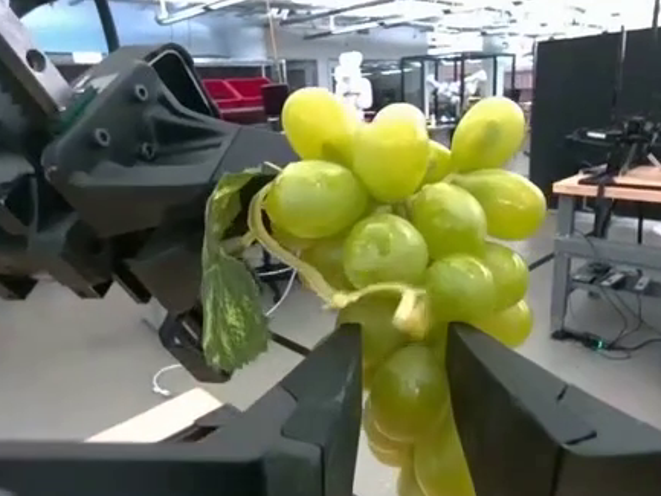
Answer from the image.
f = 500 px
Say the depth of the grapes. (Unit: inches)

Its depth is about 3.9 inches.

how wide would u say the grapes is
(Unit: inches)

Best guess: 0.7 inches.

